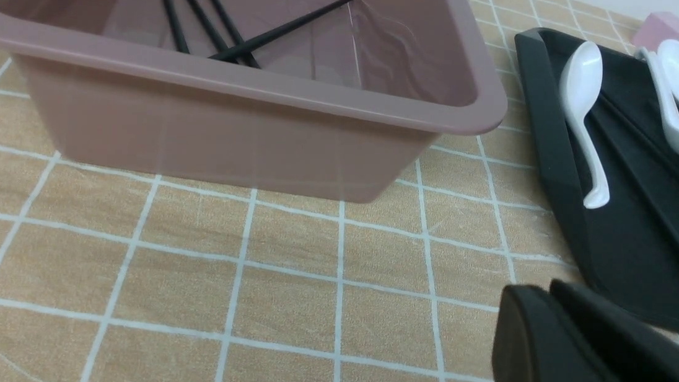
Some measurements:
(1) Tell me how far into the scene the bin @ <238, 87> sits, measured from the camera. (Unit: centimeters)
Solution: Approx. 20.2cm
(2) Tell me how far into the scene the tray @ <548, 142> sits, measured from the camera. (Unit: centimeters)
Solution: Approx. 34.5cm
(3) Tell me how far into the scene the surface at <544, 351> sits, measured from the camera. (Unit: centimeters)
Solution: Approx. 9.3cm
